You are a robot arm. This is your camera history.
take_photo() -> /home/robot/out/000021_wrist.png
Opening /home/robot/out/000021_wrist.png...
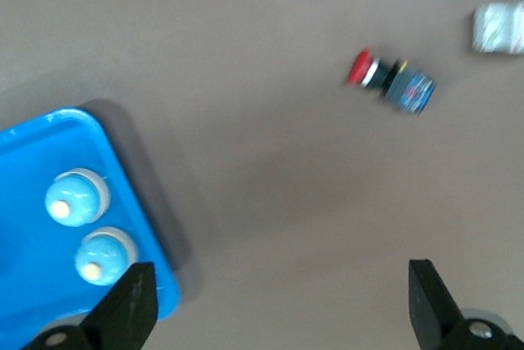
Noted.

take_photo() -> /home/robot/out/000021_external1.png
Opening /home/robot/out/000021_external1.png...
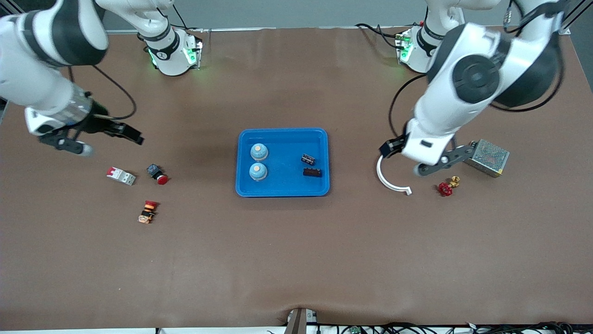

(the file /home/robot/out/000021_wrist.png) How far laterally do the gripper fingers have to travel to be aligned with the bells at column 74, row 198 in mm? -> Left: 239 mm.
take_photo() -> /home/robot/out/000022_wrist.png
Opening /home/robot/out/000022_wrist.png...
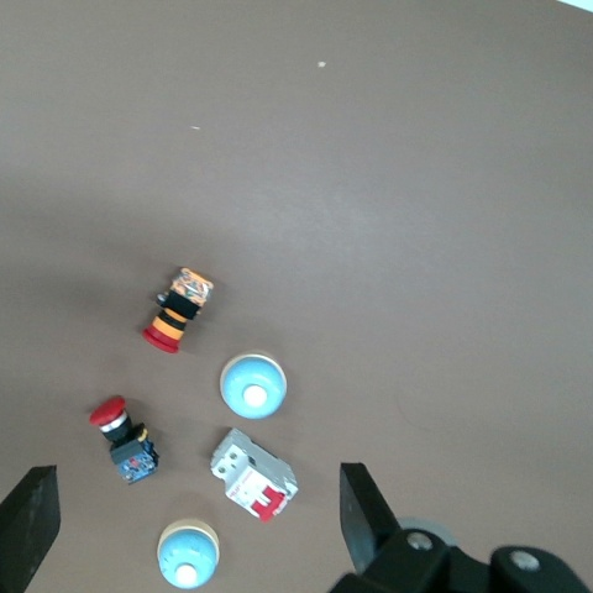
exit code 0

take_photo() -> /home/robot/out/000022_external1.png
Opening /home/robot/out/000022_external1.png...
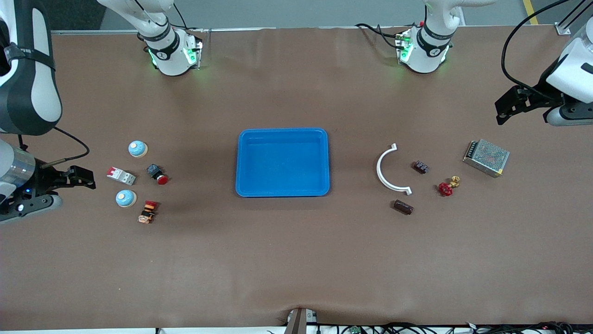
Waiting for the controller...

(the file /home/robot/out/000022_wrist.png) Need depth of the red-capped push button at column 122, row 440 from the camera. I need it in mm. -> 461 mm.
